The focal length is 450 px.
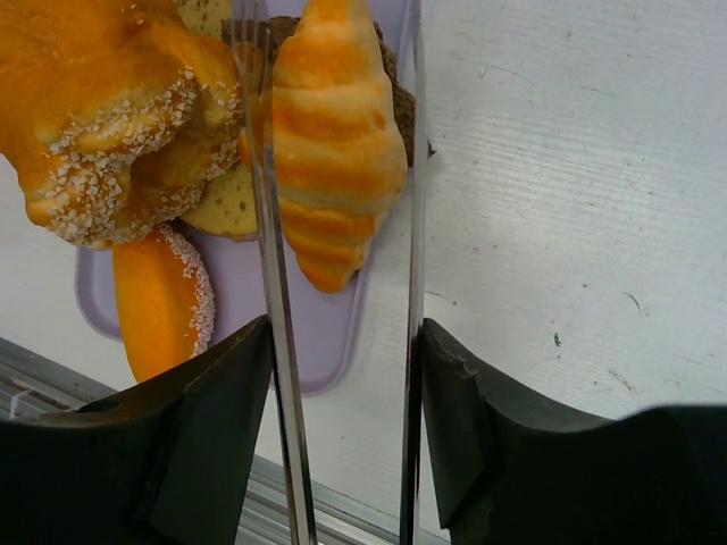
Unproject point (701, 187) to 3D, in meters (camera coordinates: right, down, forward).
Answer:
(0.173, -0.047, 0.226)

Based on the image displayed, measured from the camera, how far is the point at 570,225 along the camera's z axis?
0.246 m

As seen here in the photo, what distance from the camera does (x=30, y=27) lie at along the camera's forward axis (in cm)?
17.0

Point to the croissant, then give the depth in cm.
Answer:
[331,149], 18.6 cm

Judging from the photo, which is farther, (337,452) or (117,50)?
(337,452)

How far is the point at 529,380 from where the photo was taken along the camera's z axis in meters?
0.264

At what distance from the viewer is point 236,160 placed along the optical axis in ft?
0.850

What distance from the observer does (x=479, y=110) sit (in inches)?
9.91

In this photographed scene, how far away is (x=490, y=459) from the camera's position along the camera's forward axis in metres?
0.068

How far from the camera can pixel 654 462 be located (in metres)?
0.035

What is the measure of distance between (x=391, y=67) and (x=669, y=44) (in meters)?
0.141

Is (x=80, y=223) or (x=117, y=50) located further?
(x=80, y=223)

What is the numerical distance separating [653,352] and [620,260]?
0.177ft

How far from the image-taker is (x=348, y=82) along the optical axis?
180 millimetres

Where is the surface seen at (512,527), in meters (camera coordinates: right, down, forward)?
(0.022, 0.037, 0.066)

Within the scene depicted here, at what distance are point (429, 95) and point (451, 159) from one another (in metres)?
0.039

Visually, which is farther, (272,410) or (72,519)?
(272,410)

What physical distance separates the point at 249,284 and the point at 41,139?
0.154 m
